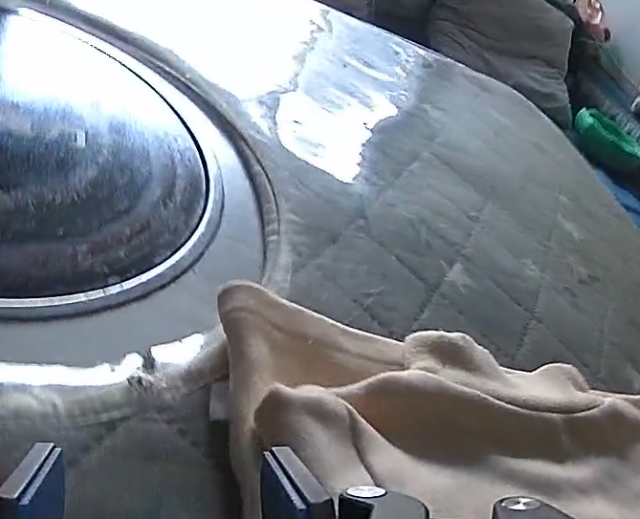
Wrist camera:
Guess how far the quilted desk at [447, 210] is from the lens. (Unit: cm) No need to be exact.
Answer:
42 cm
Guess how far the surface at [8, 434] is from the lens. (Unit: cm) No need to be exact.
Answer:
17 cm
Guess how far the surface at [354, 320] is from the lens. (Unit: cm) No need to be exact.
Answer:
29 cm
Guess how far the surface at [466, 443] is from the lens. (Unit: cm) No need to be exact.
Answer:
23 cm
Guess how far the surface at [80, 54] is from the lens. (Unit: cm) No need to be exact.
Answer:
35 cm
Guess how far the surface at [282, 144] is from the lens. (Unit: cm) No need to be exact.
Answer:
38 cm
